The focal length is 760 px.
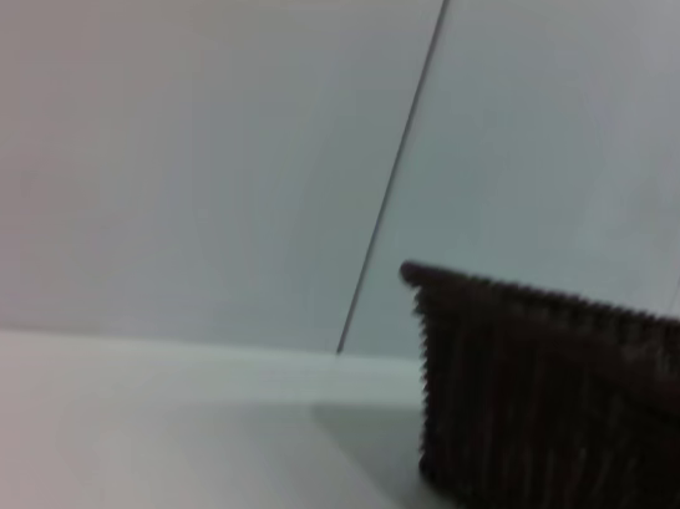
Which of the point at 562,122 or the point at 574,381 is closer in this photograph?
the point at 574,381

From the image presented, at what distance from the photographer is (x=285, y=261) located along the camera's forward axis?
524 millimetres

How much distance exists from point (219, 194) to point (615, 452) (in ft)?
0.925

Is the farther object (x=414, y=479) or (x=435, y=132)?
(x=435, y=132)

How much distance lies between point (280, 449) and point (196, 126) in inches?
7.79

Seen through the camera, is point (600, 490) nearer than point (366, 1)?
Yes

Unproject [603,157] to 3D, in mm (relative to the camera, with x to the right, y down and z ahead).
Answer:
(228, -84, 666)

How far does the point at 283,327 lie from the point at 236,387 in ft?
0.291

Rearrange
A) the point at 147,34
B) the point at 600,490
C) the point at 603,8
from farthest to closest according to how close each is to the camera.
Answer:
the point at 603,8 → the point at 147,34 → the point at 600,490

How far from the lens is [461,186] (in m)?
0.587

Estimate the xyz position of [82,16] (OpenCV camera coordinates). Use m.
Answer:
(-0.135, -0.125, 0.405)

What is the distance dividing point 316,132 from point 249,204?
6.6 centimetres

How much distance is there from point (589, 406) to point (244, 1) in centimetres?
29.7

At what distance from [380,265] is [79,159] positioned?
0.236 metres

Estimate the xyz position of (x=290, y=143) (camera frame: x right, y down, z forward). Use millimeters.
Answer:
(-32, -72, 496)

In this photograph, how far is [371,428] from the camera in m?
0.462

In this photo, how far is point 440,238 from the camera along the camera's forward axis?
594 mm

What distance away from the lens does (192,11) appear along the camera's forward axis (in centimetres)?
43.4

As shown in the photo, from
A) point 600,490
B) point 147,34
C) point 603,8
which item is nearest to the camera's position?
point 600,490

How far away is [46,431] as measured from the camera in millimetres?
344

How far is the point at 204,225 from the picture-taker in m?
0.482

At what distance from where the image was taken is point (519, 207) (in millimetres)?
630

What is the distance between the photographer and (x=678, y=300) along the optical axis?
31.88 inches
